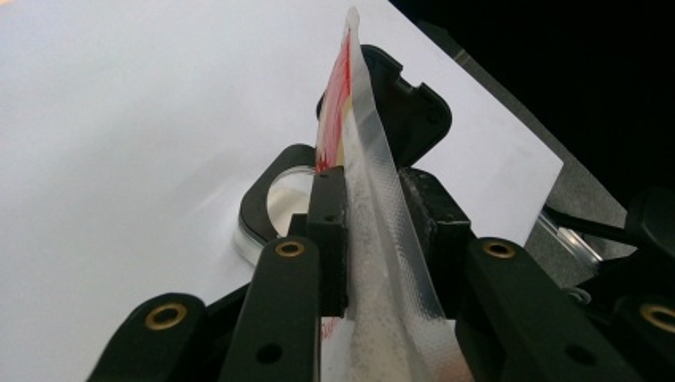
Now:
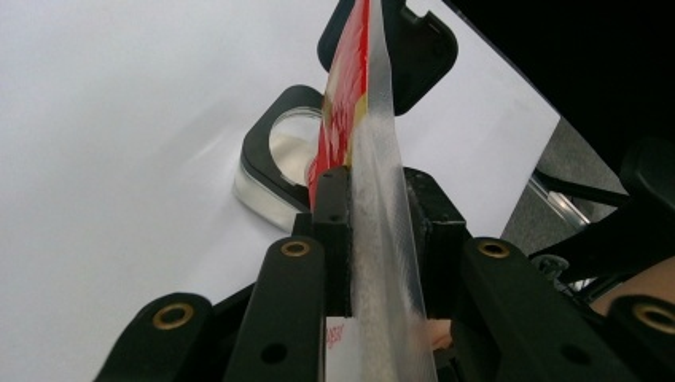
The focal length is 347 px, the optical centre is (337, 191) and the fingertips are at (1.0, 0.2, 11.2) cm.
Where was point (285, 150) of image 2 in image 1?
[284, 206]
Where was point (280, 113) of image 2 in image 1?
[280, 172]
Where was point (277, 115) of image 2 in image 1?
[277, 174]
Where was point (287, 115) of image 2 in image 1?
[286, 173]
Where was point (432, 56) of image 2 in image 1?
[427, 122]
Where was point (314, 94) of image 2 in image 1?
[312, 152]
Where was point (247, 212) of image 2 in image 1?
[246, 265]
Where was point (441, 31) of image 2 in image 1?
[435, 101]
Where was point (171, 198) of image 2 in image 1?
[170, 250]
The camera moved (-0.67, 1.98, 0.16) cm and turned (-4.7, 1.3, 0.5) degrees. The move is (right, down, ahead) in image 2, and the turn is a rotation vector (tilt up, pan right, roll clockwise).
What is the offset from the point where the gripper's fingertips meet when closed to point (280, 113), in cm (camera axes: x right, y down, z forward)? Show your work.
Same point in image 1: (280, 172)
Lens distortion: small
With the camera's turn undone = (280, 172) rotated by (4.7, -1.3, -0.5) degrees = (271, 144)
Parallax in y = 144 − 113 = 31 px
Pixels from centre = 144 − 191 = -47 px
Depth = (focal length × move down − pixels from centre × move ahead) / parallax = (347 × 1.98 − (-47) × 0.16) / 31 = (687.06 − (-7.52)) / 31 = 694.58 / 31 = 22.4 cm
Right of the camera = (x − centre x) × depth / focal length = (280 − 337) × 22.4 / 347 = -3.7 cm
Down from the camera = (y − centre y) × depth / focal length = (113 − 191) × 22.4 / 347 = -5.0 cm
From the fingertips = (right, down, depth) − fingertips = (-3.7, -5.0, 22.4) − (1.0, 0.2, 11.2) = (-4.7, -5.2, 11.2) cm
Between the fingers? no
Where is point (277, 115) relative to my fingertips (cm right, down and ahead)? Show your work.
Same point in image 1: (277, 174)
Lens distortion: small
With the camera's turn undone = (277, 174) rotated by (4.7, -1.3, -0.5) degrees = (268, 146)
Parallax in y = 146 − 115 = 31 px
Pixels from centre = 146 − 191 = -45 px
Depth = (focal length × move down − pixels from centre × move ahead) / parallax = (347 × 1.98 − (-45) × 0.16) / 31 = (687.06 − (-7.2)) / 31 = 694.26 / 31 = 22.4 cm
Right of the camera = (x − centre x) × depth / focal length = (277 − 337) × 22.4 / 347 = -3.9 cm
Down from the camera = (y − centre y) × depth / focal length = (115 − 191) × 22.4 / 347 = -4.9 cm
From the fingertips = (right, down, depth) − fingertips = (-3.9, -4.9, 22.4) − (1.0, 0.2, 11.2) = (-4.9, -5.1, 11.2) cm
Between the fingers? no
